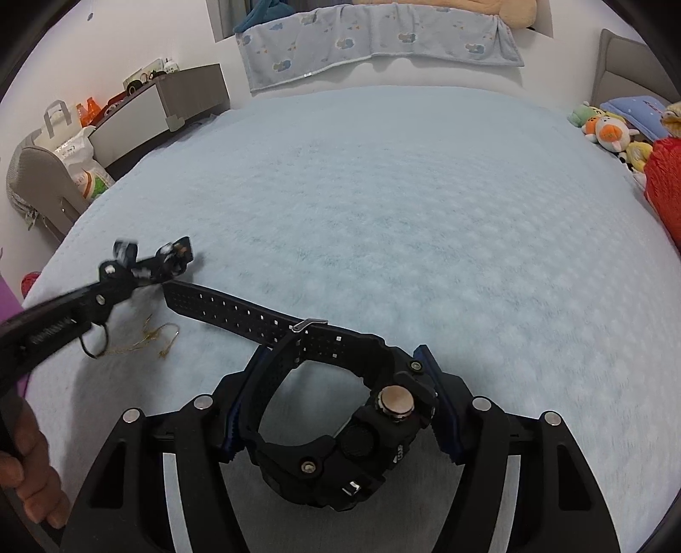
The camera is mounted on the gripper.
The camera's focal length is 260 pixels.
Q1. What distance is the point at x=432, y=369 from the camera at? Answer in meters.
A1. 0.093 m

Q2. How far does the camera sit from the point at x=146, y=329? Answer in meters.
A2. 0.156 m

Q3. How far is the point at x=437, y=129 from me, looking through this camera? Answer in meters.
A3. 0.338 m

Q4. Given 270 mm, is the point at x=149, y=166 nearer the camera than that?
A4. No

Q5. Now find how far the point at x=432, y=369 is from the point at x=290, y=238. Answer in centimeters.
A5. 14.3 cm

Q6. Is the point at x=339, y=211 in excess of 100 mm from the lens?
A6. Yes

